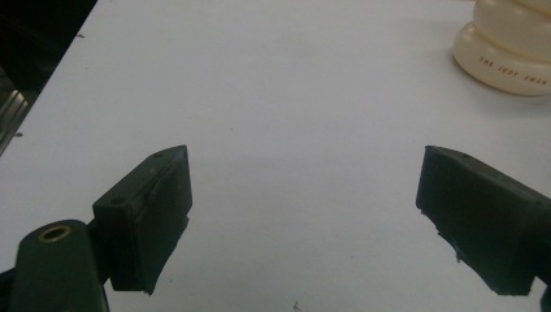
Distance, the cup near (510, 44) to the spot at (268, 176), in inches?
Approximately 8.8 in.
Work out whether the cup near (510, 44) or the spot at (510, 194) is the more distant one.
The cup near (510, 44), I'd say.
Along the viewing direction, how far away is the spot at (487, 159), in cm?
Estimated at 19.5 cm.
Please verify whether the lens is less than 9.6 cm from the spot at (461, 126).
no
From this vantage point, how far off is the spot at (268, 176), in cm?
About 16.7 cm from the camera.
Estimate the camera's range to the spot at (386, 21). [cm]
Around 34.3 cm.
